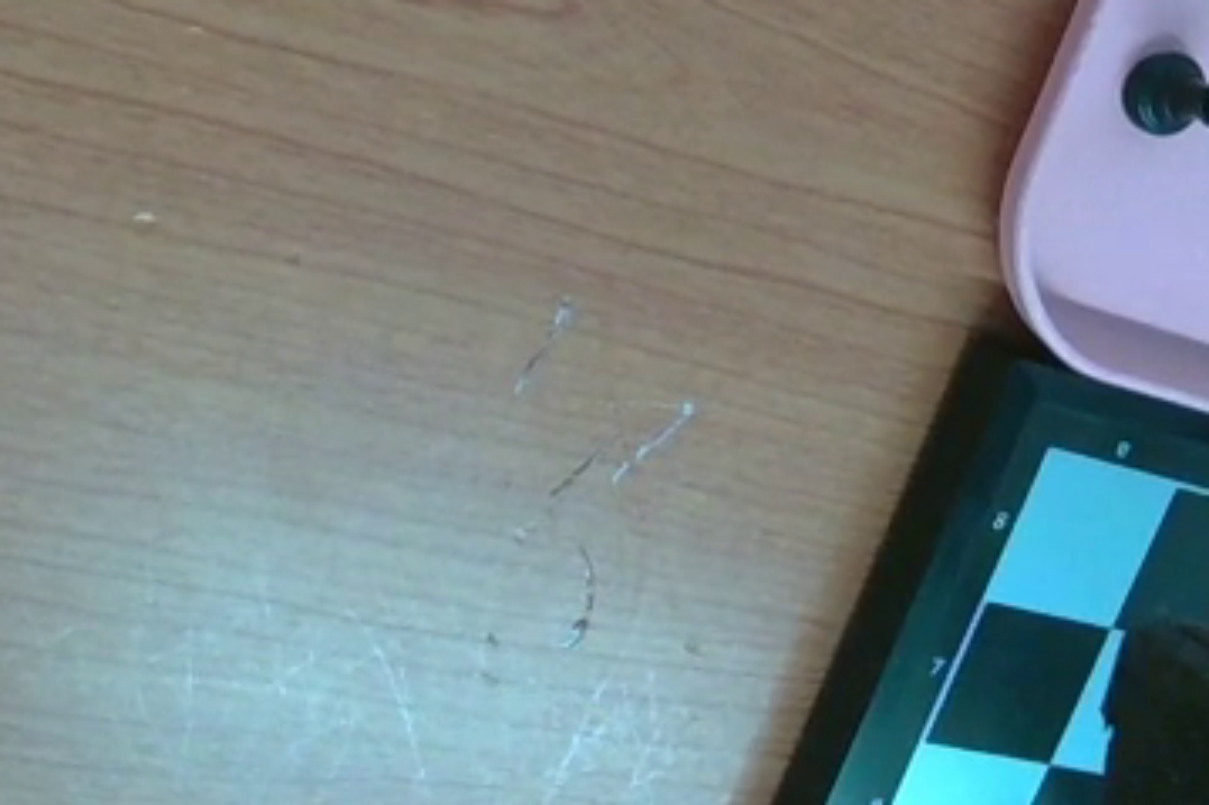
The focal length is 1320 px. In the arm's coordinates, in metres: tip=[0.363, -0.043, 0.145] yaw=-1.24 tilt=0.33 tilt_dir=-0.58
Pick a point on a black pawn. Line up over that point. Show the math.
Black pawn: at (1170, 92)
Where the gripper would land: (292, 261)
Offset right in the picture ≈ 0.160 m
Offset up in the picture ≈ 0.023 m
Picture right, in the arm's axes = (cos(yaw), sin(yaw)) = (cos(-1.24), sin(-1.24)) = (0.325, -0.946)
Picture up, in the arm's axes = (-sin(yaw), cos(yaw)) = (0.946, 0.325)
Move = offset right * picture right + offset up * picture up = 0.160 * (0.325, -0.946) + 0.023 * (0.946, 0.325) = (0.074, -0.144) m
New position = tip + move = (0.363, -0.043) + (0.074, -0.144) = (0.437, -0.187) m
Distance to move = sqrt(0.074^2 + (-0.144)^2) = 0.162 m
Lined up already (within 0.02 m)? 0.162 >= 0.02, so no
